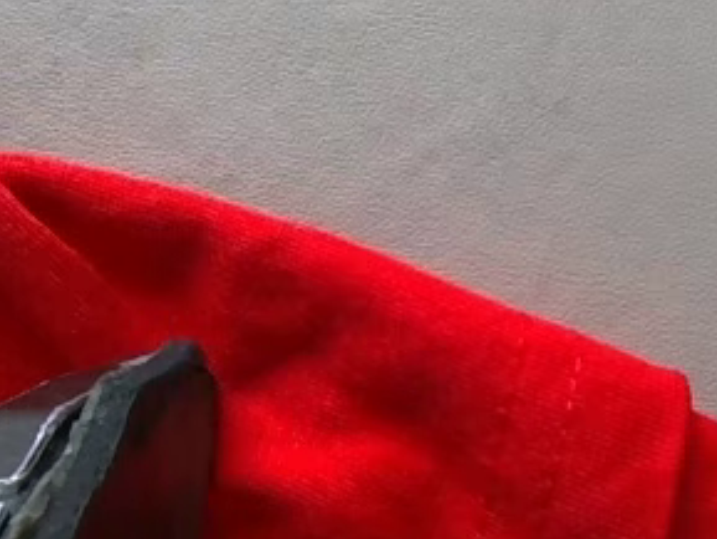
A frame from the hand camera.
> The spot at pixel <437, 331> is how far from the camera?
Depth: 9.8 cm.
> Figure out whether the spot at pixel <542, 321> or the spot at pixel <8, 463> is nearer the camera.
The spot at pixel <8, 463> is nearer the lens.
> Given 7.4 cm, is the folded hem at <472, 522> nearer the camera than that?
no
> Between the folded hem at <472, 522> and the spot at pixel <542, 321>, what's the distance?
2.1 cm
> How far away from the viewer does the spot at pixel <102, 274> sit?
Somewhere near 10.4 cm.
